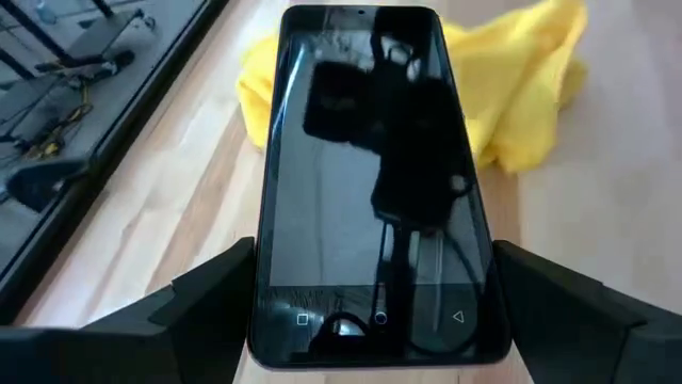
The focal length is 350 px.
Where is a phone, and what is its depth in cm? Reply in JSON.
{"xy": [373, 181], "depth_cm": 10.9}
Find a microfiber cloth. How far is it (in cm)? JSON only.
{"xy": [522, 101], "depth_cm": 19.2}
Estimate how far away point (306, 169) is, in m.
0.11
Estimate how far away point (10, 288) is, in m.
0.25
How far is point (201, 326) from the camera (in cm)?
7.0
